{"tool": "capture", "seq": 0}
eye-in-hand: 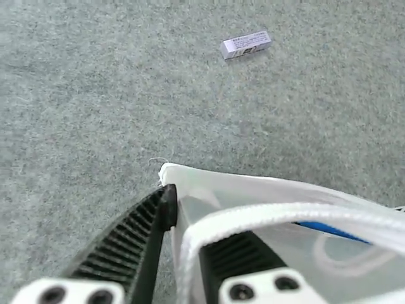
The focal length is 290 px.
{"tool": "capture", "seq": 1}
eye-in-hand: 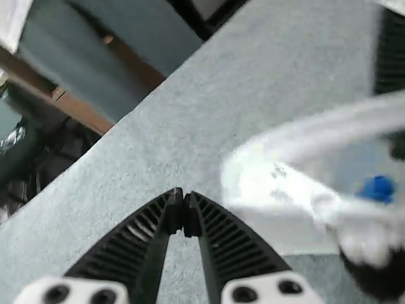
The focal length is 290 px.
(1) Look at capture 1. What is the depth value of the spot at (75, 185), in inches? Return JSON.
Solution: {"estimate_in": 21.6}
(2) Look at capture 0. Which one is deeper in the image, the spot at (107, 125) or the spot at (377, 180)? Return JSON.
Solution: {"estimate": "spot at (377, 180)"}
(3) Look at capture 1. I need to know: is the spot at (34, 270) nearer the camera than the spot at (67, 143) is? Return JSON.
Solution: {"estimate": true}
